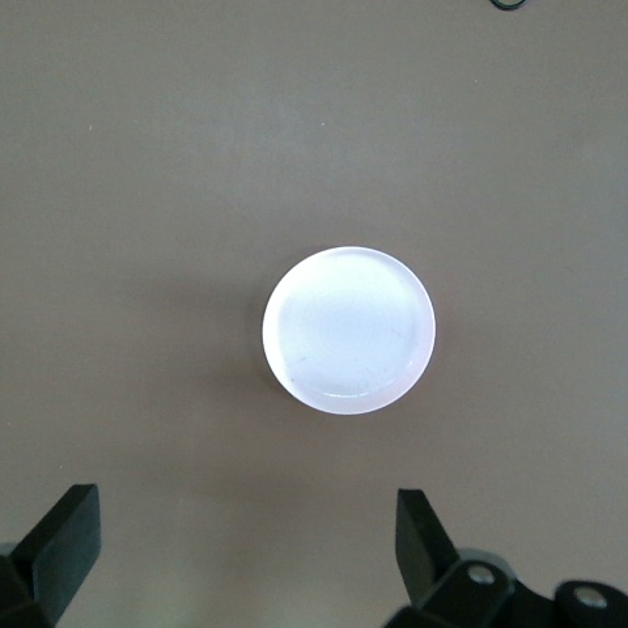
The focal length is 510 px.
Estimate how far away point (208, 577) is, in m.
0.63
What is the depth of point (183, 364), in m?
0.57
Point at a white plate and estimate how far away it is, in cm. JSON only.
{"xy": [348, 326], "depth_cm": 55.7}
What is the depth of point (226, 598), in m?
0.63
